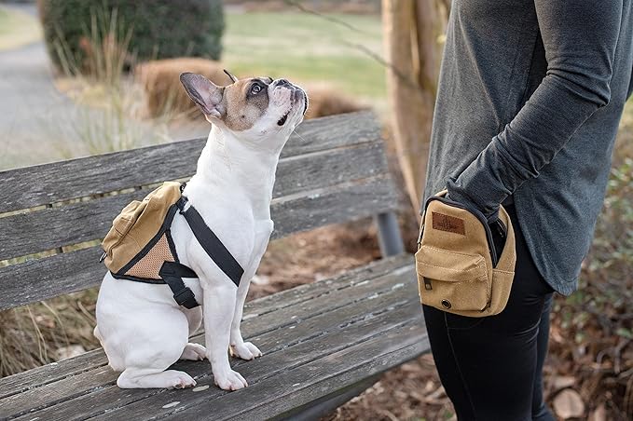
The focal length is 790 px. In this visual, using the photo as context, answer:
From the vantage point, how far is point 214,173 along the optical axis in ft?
7.83

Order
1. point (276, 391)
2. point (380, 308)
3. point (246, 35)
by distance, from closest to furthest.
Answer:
point (276, 391)
point (380, 308)
point (246, 35)

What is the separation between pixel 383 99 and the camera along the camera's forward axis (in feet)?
37.5

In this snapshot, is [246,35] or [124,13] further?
[246,35]

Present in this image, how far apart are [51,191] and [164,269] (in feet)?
2.24

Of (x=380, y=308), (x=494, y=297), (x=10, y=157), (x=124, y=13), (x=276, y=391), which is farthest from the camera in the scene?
(x=124, y=13)

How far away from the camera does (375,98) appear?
11492 millimetres

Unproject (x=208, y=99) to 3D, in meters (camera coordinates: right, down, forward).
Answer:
(-0.31, -0.32, 2.30)

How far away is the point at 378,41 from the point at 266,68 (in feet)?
16.2

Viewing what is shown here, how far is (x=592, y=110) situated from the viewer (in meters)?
1.85

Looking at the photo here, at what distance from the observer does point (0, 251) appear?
2.71 metres

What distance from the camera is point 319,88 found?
23.2 ft

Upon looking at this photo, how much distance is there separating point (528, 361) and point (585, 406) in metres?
1.77

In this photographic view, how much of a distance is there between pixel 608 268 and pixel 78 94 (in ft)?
10.3

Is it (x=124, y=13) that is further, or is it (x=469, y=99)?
(x=124, y=13)

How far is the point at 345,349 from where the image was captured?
9.03 ft

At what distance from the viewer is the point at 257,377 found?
2521mm

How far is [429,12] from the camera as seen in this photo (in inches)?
167

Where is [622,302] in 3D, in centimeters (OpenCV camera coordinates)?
(146, 44, 380)

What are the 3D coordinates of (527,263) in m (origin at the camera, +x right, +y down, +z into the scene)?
(0.56, 0.14, 2.09)

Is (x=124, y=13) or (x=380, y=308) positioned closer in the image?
(x=380, y=308)

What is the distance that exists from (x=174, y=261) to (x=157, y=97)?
3.47m

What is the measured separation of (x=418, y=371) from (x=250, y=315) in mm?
1380
